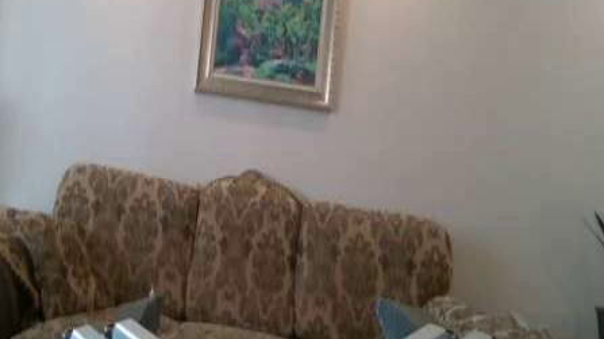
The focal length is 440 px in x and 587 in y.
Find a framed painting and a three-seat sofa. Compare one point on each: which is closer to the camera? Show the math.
Framed painting: at (268, 30), depth ≈ 258.8 cm
Three-seat sofa: at (238, 257), depth ≈ 219.5 cm
Depths: 219.5 < 258.8
Closer: three-seat sofa
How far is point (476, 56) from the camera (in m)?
2.514
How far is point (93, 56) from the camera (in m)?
2.656
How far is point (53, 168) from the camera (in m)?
2.618
